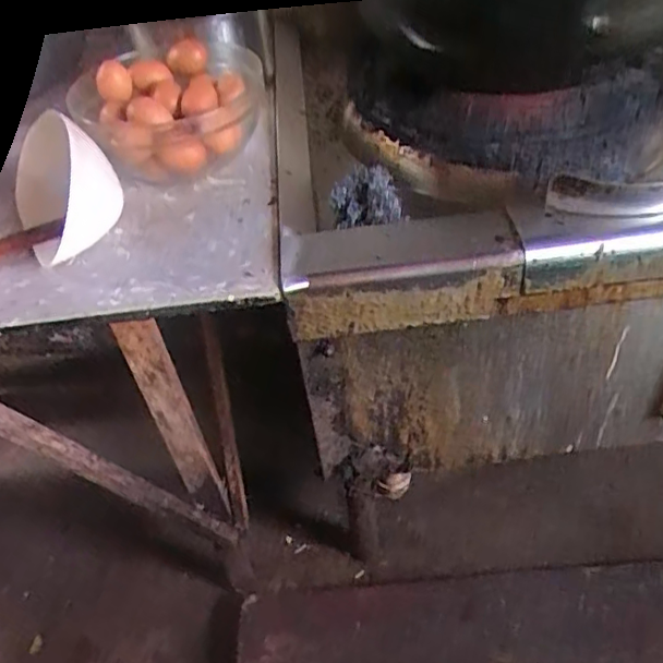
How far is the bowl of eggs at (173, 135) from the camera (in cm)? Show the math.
Opposite edges: (65, 101), (263, 101)
Physical span: about 23.9 cm
Apparent span = 263 - 65 = 198 px
Focal length: about 650 px
Depth = focal length * physical span / apparent span = 650 * 23.9 / 198 = 78.5 cm
